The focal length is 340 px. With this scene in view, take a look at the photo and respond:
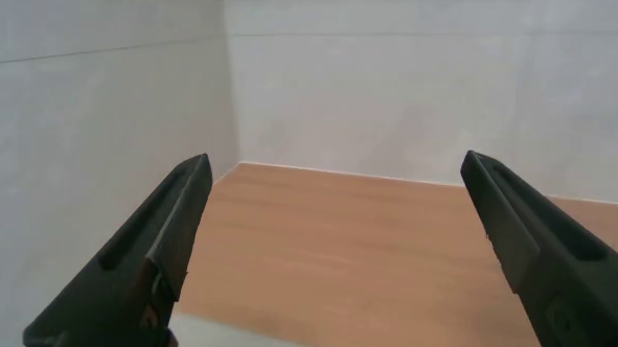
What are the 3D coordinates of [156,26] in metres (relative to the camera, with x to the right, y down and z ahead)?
(-0.324, -0.311, 0.726)

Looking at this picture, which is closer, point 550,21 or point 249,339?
point 249,339

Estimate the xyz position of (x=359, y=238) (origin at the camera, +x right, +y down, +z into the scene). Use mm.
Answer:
(110, 144, 744)

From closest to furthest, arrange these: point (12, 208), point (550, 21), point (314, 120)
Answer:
1. point (12, 208)
2. point (550, 21)
3. point (314, 120)

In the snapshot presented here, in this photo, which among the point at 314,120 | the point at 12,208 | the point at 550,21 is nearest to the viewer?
the point at 12,208

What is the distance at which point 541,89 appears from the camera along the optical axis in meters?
0.805

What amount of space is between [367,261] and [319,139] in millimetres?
456

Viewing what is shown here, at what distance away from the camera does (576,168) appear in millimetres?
857

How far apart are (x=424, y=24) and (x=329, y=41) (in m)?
0.236

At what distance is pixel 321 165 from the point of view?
106.3cm

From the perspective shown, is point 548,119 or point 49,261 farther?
point 548,119

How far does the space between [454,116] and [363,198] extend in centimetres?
32.0

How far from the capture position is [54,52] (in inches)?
21.23

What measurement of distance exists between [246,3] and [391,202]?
0.657 meters

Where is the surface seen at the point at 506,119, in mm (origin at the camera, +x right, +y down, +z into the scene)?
(503, -137, 856)

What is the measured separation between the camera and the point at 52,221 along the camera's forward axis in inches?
22.52

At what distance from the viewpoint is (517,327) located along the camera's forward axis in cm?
52.5

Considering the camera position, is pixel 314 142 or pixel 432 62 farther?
pixel 314 142

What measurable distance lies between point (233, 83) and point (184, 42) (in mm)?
229

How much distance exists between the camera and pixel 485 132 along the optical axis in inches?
34.77

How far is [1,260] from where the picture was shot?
0.508 metres

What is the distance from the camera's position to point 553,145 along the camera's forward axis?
0.851 metres

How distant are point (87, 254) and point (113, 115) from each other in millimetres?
270
